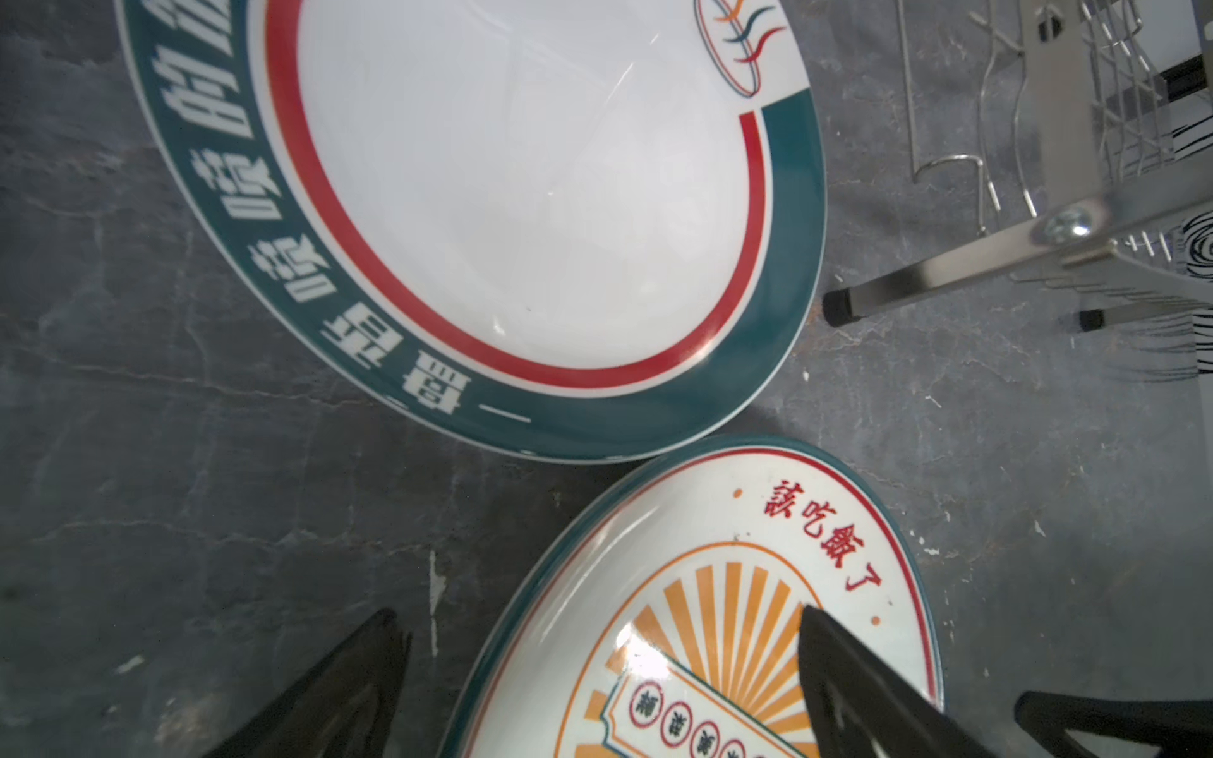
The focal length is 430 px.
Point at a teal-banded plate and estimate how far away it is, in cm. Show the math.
Position in the image: (512, 196)
Edge pixels: (208, 230), (824, 230)
Size in pixels = 824 - 208 = 616 px
True size ≈ 18.2 cm
Distance from the camera = focal length * true size / size in pixels = 430 * 18.2 / 616 = 12.7 cm
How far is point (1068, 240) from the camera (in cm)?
12.6
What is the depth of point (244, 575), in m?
0.098
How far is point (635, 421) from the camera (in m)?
0.126
